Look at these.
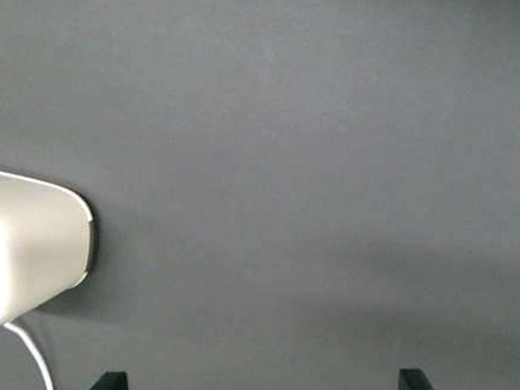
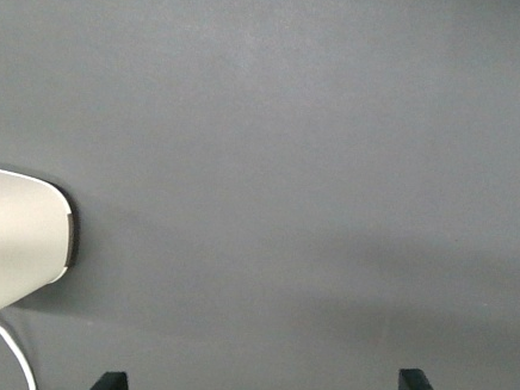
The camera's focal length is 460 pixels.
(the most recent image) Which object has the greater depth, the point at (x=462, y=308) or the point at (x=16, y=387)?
The point at (x=16, y=387).
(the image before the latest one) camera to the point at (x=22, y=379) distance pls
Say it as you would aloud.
Sixty-seven centimetres.
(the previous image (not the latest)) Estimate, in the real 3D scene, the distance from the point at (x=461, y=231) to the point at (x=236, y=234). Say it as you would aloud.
Twenty-seven centimetres.
